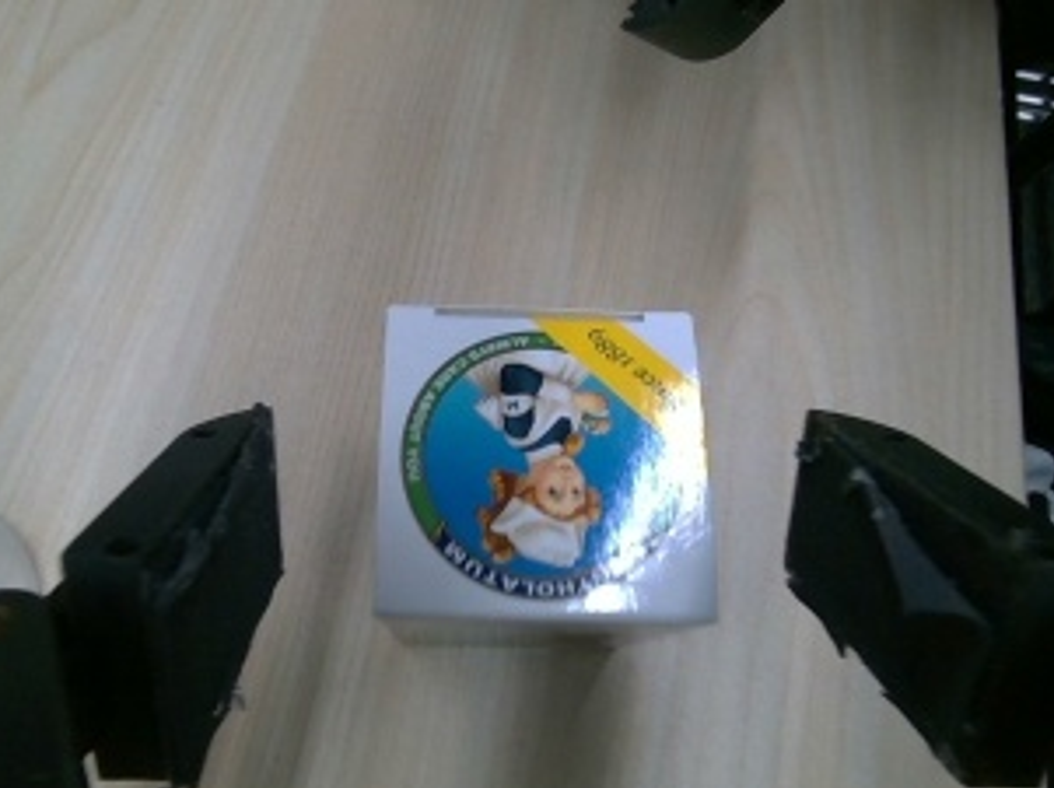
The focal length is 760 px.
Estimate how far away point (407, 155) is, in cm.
19.9
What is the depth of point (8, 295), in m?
0.18
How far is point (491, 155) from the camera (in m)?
0.20
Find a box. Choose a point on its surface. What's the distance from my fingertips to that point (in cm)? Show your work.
Where the fingertips would meet: at (534, 471), depth: about 11.4 cm
Box: at (544, 492), depth: about 10.3 cm
Forward = object depth - fingertip depth = 10.3 - 11.4 = -1.1 cm
Right of the fingertips: about 0.1 cm
Down from the fingertips: about 0.2 cm
Straight-line distance = sqrt(forward^2 + right^2 + down^2) = sqrt((-1.1)^2 + 0.1^2 + 0.2^2) = 1.1 cm
